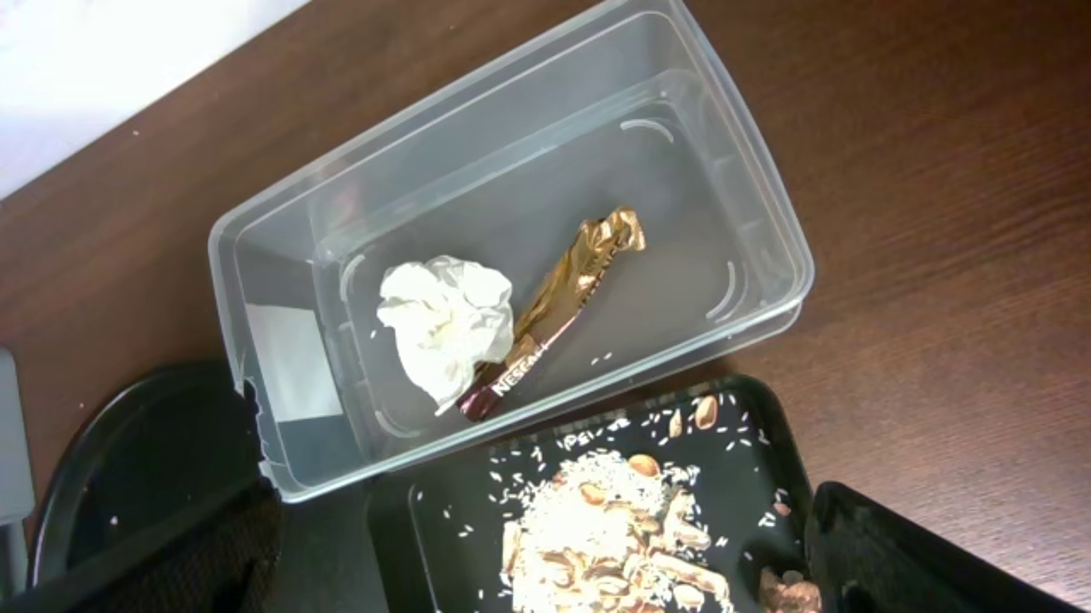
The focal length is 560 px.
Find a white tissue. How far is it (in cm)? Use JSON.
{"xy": [445, 309], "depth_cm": 35.3}
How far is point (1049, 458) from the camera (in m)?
0.30
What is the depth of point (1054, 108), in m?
0.32
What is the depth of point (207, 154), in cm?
50.1
